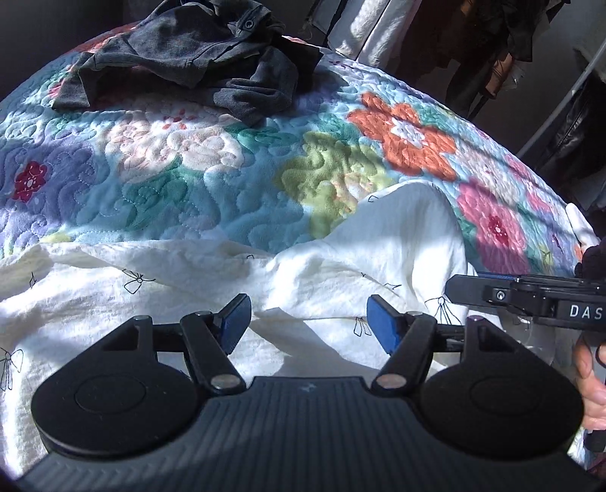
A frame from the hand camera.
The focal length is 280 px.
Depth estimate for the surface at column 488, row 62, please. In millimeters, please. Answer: 553
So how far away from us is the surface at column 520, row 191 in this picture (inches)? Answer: 16.2
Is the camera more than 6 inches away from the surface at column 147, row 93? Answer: Yes.
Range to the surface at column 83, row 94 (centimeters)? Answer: 22.5
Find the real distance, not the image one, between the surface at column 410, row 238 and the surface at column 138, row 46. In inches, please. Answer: 13.3
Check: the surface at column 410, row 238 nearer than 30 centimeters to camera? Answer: Yes.
